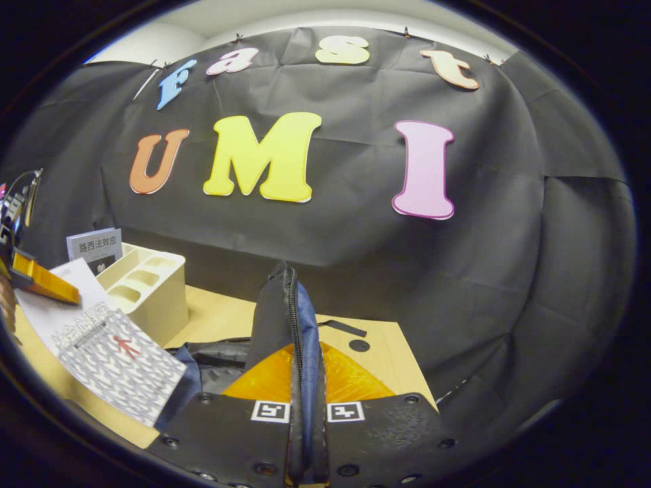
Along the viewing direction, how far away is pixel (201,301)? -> 58.4 centimetres
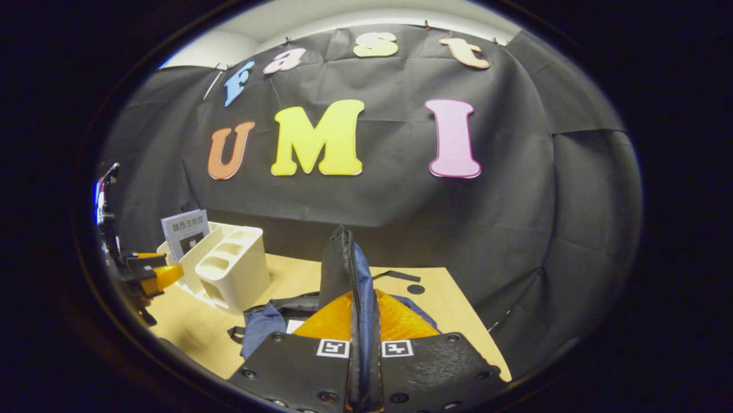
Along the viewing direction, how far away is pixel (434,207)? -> 54.1 centimetres
